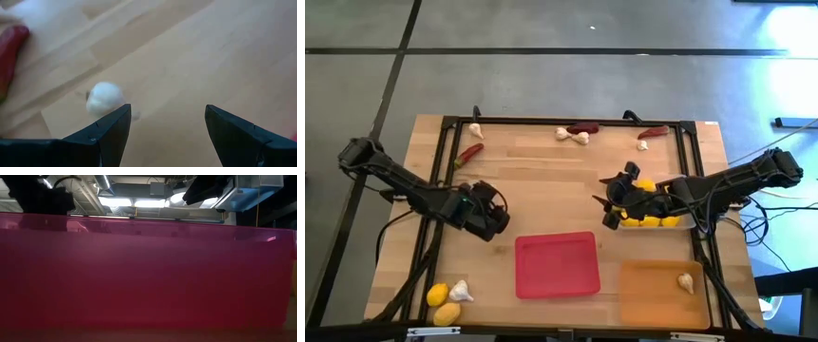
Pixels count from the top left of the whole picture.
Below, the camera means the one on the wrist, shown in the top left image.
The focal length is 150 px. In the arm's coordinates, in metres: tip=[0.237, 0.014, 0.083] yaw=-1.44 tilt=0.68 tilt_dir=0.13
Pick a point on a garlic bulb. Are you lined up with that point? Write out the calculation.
Garlic bulb: at (104, 96)
Spot straight below the gripper: (157, 122)
Gap right in the picture: about -0.062 m
Gap up in the picture: about 0.025 m
Picture right, in the arm's axes = (cos(yaw), sin(yaw)) = (cos(-1.44), sin(-1.44)) = (0.130, -0.991)
Picture up, in the arm's axes = (-sin(yaw), cos(yaw)) = (0.991, 0.130)
Move = gap right * picture right + gap up * picture up = -0.062 * (0.130, -0.991) + 0.025 * (0.991, 0.130) = (0.017, 0.065) m
New position = tip + move = (0.237, 0.014) + (0.017, 0.065) = (0.254, 0.079) m
Distance to move = sqrt(0.017^2 + 0.065^2) = 0.067 m
Lined up (within 0.02 m)? 0.067 >= 0.02, so no
